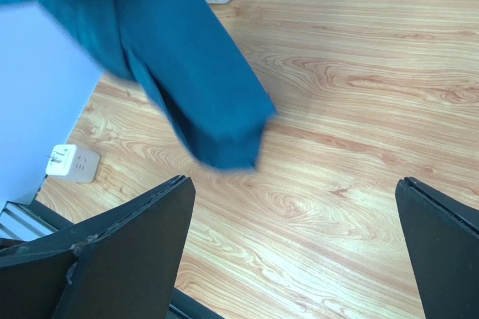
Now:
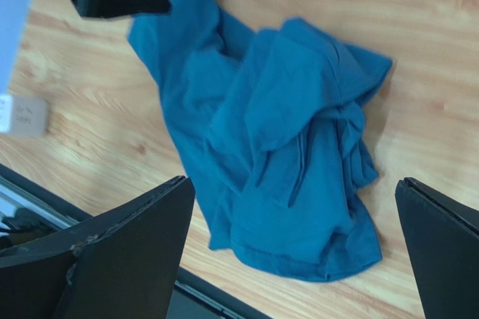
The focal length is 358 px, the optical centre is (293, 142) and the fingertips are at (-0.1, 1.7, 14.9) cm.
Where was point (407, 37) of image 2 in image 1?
[404, 118]
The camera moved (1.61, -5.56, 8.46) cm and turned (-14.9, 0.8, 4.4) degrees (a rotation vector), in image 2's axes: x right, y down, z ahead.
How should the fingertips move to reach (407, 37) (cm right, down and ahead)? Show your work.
In image 1: (404, 118)
Lens distortion: small
Without the rotation = (404, 118) rotated by (14.9, -0.8, -4.4) degrees = (399, 12)
Shift in y = 12 - 37 = -25 px
Pixels from centre = 12 - 142 = -130 px
Depth = (focal length * move down - pixels from centre * move ahead) / shift = (358 * (-5.56) - (-130) * 8.46) / (-25) = (-1990.48 - (-1099.8)) / (-25) = -890.68 / (-25) = 35.6 cm
Right of the camera = (x - centre x) * depth / focal length = (407 - 293) * 35.6 / 358 = 11.3 cm
Down from the camera = (y - centre y) * depth / focal length = (37 - 142) * 35.6 / 358 = -10.4 cm
From the fingertips = (right, down, depth) - fingertips = (11.3, -10.4, 35.6) - (-0.1, 1.7, 14.9) = (11.4, -12.1, 20.7) cm
Would closing now pinch that exact spot? no
